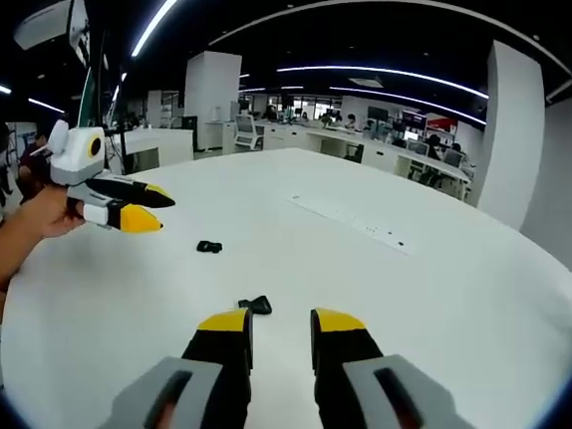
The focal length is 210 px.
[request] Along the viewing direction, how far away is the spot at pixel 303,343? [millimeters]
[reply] 153 mm
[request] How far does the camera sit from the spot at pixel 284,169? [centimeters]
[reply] 63.0 cm
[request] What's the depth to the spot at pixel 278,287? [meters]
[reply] 0.213 m
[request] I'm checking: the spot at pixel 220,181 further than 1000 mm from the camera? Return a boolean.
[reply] false
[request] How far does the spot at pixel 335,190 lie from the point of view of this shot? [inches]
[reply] 19.6 in
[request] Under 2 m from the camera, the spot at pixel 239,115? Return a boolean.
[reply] false
